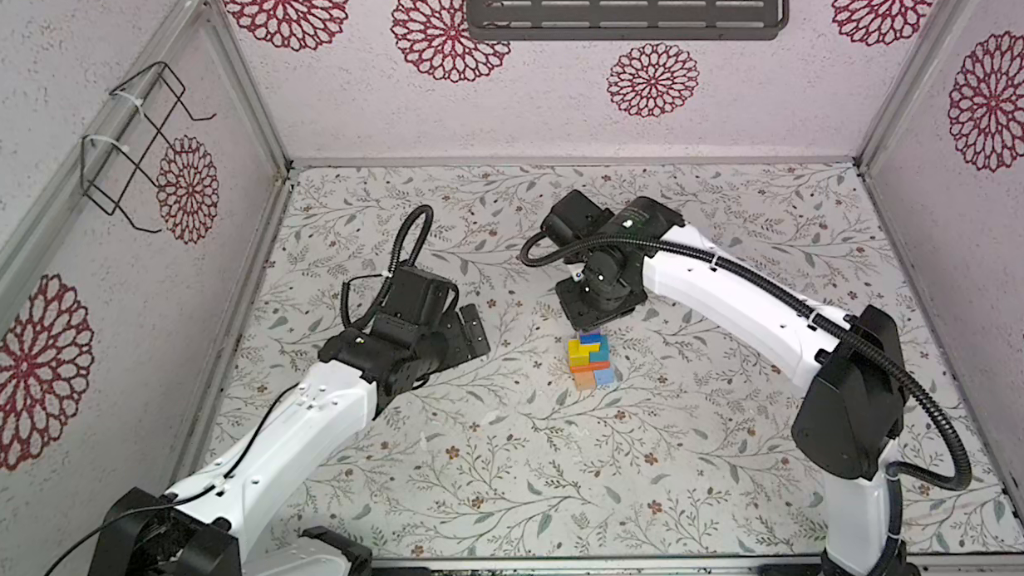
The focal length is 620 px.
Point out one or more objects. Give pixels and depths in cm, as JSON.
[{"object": "yellow wooden cube", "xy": [575, 345], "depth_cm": 89.7}]
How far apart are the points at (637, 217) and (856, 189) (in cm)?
78.5
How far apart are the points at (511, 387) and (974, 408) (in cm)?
72.4
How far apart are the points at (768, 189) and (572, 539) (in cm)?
73.6
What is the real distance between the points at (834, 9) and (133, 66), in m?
1.074
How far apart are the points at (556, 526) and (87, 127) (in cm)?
77.5
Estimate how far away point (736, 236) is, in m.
1.130
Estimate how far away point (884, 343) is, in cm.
50.1
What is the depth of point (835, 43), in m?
1.085
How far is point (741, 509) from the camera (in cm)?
82.9
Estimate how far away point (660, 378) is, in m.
0.950
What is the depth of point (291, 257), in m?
1.090
